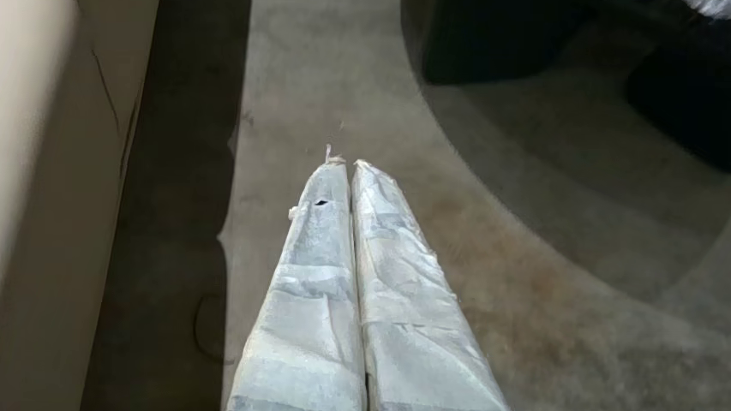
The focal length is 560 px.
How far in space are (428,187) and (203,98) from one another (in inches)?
14.73

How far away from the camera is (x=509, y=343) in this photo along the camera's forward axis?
2.525 ft

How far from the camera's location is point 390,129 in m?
0.90

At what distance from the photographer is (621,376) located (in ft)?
2.57

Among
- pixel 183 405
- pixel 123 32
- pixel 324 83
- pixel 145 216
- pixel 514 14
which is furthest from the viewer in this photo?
pixel 324 83

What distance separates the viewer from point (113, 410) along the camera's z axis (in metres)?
0.61

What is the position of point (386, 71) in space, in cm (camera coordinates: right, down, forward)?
(3.3, -22.6, 95.4)

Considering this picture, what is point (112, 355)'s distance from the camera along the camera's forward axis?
642 mm

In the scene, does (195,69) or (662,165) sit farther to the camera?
(662,165)

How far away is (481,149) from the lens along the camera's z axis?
3.007 ft

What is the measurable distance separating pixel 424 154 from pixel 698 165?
472 millimetres

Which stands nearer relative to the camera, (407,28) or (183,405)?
(183,405)

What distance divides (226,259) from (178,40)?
39.8 cm

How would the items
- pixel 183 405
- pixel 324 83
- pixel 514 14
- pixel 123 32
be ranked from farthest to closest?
1. pixel 324 83
2. pixel 514 14
3. pixel 183 405
4. pixel 123 32

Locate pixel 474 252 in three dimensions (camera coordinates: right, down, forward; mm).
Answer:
(152, 68, 824)

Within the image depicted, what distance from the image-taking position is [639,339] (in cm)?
81.6

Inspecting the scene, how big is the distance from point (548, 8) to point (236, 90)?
48.0cm

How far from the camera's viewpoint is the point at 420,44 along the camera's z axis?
1002 millimetres

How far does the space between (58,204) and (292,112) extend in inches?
21.47

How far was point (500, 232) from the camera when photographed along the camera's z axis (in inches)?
33.47

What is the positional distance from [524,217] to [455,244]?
125 mm

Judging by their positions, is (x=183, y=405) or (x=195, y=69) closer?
(x=183, y=405)

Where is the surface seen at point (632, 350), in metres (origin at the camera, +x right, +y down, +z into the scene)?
(0.359, 0.199, 0.805)
